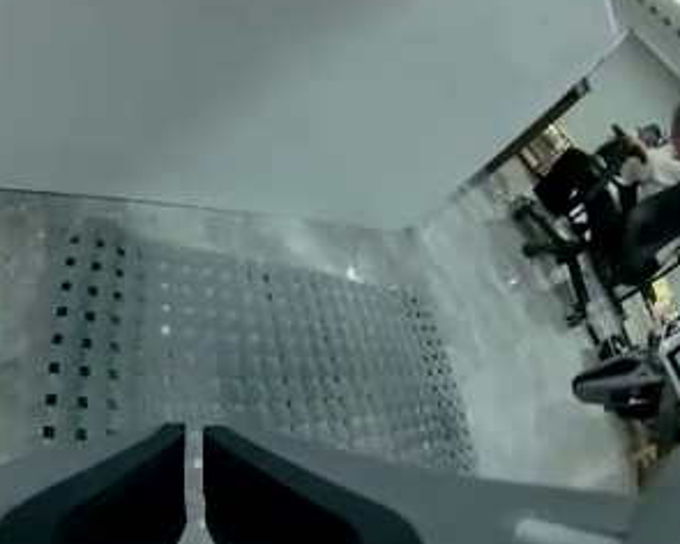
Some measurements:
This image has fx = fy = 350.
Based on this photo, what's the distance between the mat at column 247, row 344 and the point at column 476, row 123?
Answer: about 52.1 centimetres
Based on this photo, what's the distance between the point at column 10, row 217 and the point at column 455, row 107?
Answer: about 63.5 centimetres
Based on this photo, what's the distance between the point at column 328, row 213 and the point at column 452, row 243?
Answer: about 53.5 centimetres
